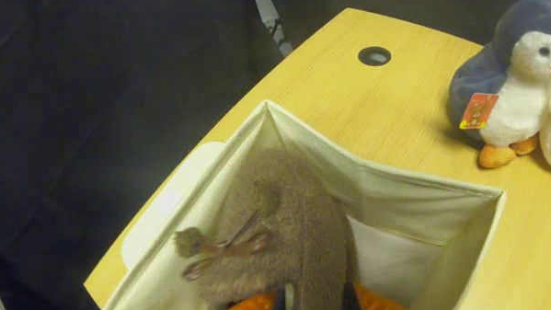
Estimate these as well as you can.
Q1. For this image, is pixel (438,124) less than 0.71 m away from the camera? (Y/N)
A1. Y

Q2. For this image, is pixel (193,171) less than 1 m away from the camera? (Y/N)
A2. Y

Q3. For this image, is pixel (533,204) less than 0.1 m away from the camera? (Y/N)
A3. N

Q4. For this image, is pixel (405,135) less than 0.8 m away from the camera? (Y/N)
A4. Y

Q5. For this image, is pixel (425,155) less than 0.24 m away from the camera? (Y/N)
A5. N

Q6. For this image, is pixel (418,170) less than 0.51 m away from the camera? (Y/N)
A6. Y

